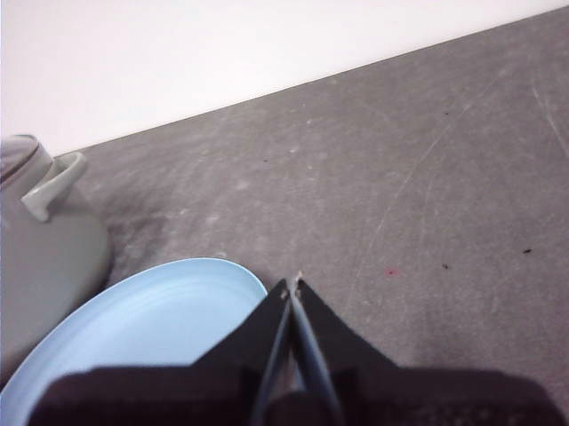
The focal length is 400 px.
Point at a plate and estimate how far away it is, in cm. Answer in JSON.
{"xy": [169, 312], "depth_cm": 32.4}
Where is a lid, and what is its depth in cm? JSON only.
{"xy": [19, 146], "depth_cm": 35.6}
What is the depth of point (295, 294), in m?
0.117
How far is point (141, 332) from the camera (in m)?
0.315
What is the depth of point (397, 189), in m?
0.369
